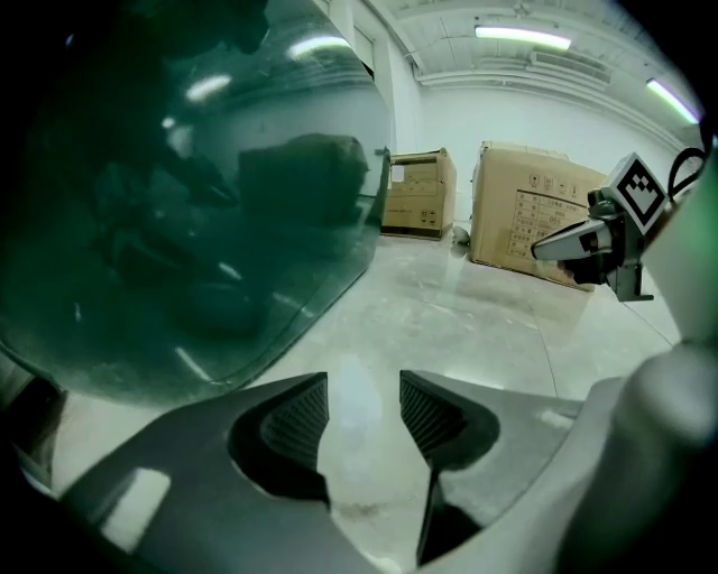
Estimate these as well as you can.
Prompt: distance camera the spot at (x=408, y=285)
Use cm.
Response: 47.9

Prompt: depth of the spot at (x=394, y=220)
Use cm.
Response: 106.1

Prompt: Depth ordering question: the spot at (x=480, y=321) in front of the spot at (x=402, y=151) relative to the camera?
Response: yes

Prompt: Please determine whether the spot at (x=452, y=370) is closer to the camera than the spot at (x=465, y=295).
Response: yes

